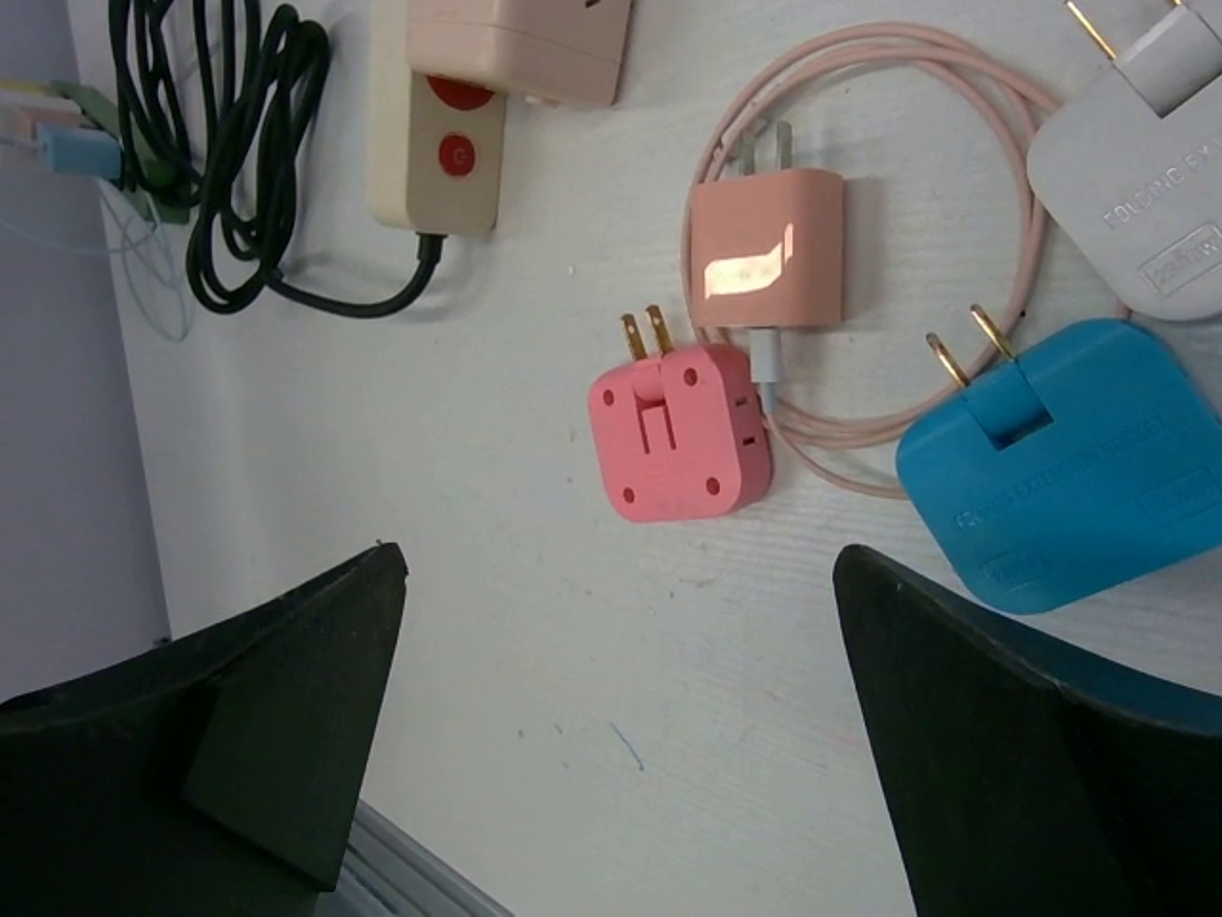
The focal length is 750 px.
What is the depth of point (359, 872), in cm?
51.6
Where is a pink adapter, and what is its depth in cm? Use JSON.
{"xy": [680, 430], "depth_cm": 24.9}
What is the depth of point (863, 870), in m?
0.249
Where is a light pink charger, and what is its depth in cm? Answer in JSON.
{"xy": [764, 247], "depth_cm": 20.7}
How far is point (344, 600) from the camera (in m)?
0.118
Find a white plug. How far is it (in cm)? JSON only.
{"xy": [1137, 163], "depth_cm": 15.3}
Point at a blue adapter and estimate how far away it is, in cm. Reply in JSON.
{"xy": [1058, 470], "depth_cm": 17.2}
